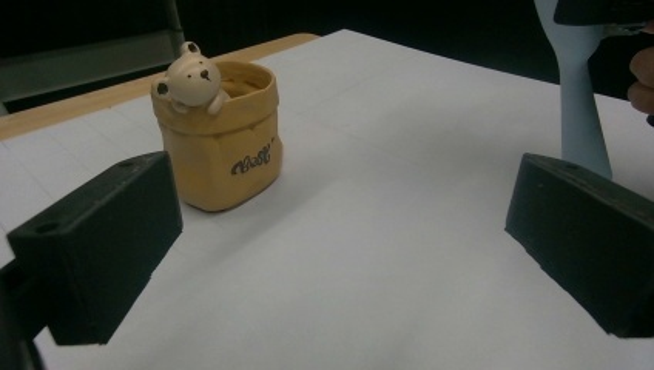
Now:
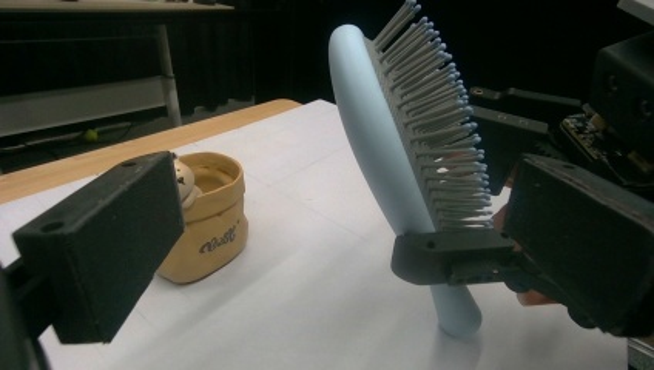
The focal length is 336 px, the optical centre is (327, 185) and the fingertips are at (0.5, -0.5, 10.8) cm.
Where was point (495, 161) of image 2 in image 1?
out of view
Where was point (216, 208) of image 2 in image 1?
[248, 119]
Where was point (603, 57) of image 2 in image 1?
out of view
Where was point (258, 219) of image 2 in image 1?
[291, 147]
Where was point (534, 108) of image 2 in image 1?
out of view
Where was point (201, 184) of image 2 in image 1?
[228, 91]
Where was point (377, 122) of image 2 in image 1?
out of view
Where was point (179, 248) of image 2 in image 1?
[208, 168]
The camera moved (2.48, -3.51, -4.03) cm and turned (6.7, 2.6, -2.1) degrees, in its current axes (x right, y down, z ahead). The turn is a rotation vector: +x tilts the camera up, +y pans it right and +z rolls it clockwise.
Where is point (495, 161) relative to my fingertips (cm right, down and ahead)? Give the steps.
Same point in image 1: out of view, so can't triangulate
Depth ≈ 17.1 cm
Right of the camera = (x − centre x) × depth / focal length = (495 − 327) × 17.1 / 336 = 8.6 cm
Down from the camera = (y − centre y) × depth / focal length = (161 − 185) × 17.1 / 336 = -1.2 cm
From the fingertips = (right, down, depth) − fingertips = (8.6, -1.2, 17.1) − (0.5, -0.5, 10.8) = (8.1, -0.7, 6.3) cm
Is that point where the fingertips would close? no
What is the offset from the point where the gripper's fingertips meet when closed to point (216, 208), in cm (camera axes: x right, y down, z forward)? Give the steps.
Same point in image 1: (248, 119)
Lens distortion: small
Without the rotation = (248, 119) rotated by (-6.7, -2.6, 2.1) degrees = (235, 155)
Disparity in y = 155 − 208 = -53 px
Pixels from centre = 155 − 185 = -30 px
Depth = (focal length × move down − pixels from centre × move ahead) / disparity = (336 × (-3.51) − (-30) × (-4.03)) / (-53) = (-1179.36 − 120.9) / (-53) = -1300.26 / (-53) = 24.5 cm
Right of the camera = (x − centre x) × depth / focal length = (216 − 327) × 24.5 / 336 = -8.1 cm
Down from the camera = (y − centre y) × depth / focal length = (208 − 185) × 24.5 / 336 = 1.7 cm
From the fingertips = (right, down, depth) − fingertips = (-8.1, 1.7, 24.5) − (0.5, -0.5, 10.8) = (-8.6, 2.2, 13.7) cm
Is that point where the fingertips would close? no
